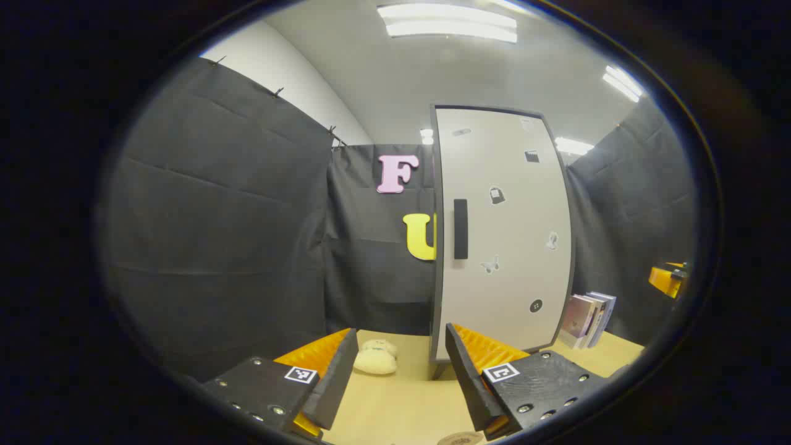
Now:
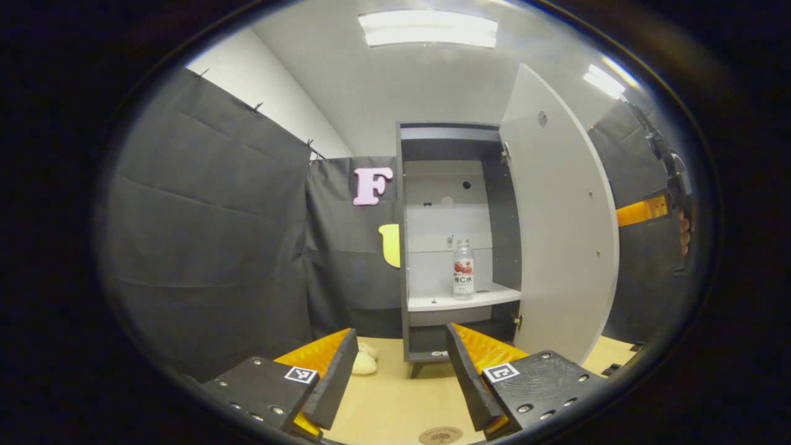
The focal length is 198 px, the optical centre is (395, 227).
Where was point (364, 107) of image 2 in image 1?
[392, 94]
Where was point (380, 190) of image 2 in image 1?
[406, 178]
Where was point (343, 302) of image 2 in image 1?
[363, 295]
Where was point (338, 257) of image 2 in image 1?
[359, 246]
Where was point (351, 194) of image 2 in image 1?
[375, 181]
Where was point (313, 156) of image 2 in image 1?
[335, 142]
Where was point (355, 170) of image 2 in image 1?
[379, 157]
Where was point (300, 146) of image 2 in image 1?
[322, 131]
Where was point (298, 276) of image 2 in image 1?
[317, 265]
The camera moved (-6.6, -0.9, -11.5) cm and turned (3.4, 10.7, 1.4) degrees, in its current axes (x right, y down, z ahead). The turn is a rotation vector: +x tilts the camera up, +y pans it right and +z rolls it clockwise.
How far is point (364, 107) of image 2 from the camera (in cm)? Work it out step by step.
Match in image 1: (392, 94)
Lens distortion: too large to triangulate
Depth by eye ≈ 257.7 cm
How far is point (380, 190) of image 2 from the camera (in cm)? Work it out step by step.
Match in image 1: (406, 178)
Lens distortion: too large to triangulate
Depth by eye ≈ 147.5 cm
